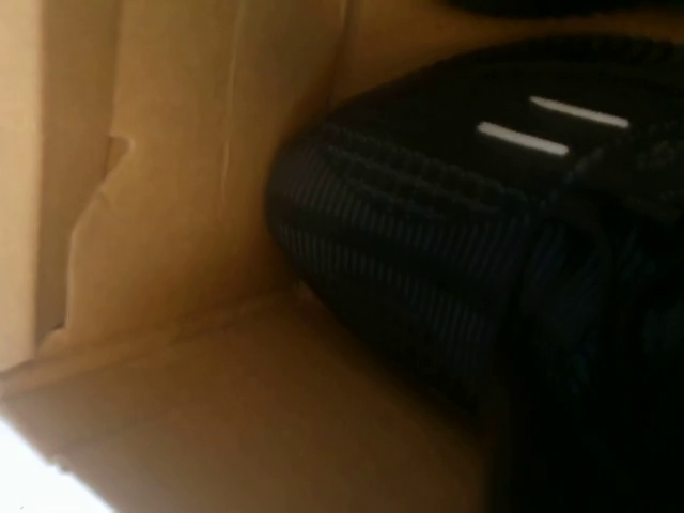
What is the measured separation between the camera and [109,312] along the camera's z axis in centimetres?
17.5

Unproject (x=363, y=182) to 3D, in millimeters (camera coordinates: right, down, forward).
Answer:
(9, -23, 182)

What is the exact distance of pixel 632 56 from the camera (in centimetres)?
16.1

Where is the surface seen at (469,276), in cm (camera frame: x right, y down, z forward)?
(3.4, 0.3, 16.1)

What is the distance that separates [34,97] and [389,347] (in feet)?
0.369

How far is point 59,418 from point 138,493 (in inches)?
1.20

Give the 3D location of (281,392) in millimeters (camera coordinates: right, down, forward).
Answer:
(-14, 36, 180)

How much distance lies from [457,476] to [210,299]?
0.092 meters

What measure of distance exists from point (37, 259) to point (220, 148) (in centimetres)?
5.8

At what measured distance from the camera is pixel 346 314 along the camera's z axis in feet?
0.643

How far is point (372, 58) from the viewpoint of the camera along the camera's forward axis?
21.3cm

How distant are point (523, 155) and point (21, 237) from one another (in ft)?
0.400

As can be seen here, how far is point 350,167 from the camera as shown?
185 millimetres

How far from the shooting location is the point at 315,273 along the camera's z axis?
0.649 ft

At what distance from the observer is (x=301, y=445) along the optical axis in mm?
163

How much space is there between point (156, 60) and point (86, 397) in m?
0.086

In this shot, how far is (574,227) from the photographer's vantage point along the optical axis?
0.147m

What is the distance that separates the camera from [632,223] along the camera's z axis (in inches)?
5.55

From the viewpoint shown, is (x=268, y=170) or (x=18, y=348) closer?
(x=18, y=348)

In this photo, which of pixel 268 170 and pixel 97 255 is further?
pixel 268 170
